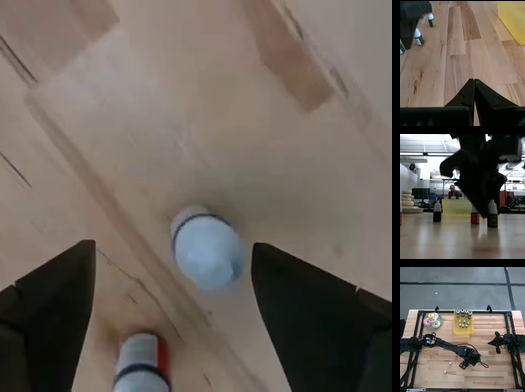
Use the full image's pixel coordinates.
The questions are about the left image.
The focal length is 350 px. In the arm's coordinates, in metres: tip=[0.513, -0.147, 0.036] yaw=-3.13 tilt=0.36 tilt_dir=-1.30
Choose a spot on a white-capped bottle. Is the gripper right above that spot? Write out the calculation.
White-capped bottle: at (208, 247)
Where the gripper would land: (180, 260)
Error right in the image ≈ 0.006 m
Error up in the image ≈ 0.008 m
Image right, in the arm's axes = (cos(yaw), sin(yaw)) = (cos(-3.13), sin(-3.13)) = (-1.000, -0.012)
Image up, in the arm's axes = (-sin(yaw), cos(yaw)) = (0.012, -1.000)
Move = error right * image right + error up * image up = 0.006 * (-1.000, -0.012) + 0.008 * (0.012, -1.000) = (-0.006, -0.008) m
Target = tip + move = (0.513, -0.147) + (-0.006, -0.008) = (0.507, -0.155) m
Length of the move = sqrt((-0.006)^2 + (-0.008)^2) = 0.010 m
Lined up (within 0.02 m)? 0.010 < 0.02, so yes
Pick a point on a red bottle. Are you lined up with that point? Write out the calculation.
Red bottle: at (137, 363)
Where the gripper would land: (180, 260)
Error right in the image ≈ -0.013 m
Error up in the image ≈ -0.033 m
Image right, in the arm's axes = (cos(yaw), sin(yaw)) = (cos(-3.13), sin(-3.13)) = (-1.000, -0.012)
Image up, in the arm's axes = (-sin(yaw), cos(yaw)) = (0.012, -1.000)
Move = error right * image right + error up * image up = -0.013 * (-1.000, -0.012) + (-0.033) * (0.012, -1.000) = (0.013, 0.033) m
Target = tip + move = (0.513, -0.147) + (0.013, 0.033) = (0.526, -0.114) m
Length of the move = sqrt(0.013^2 + 0.033^2) = 0.035 m
Lined up (within 0.02 m)? 0.035 >= 0.02, so no
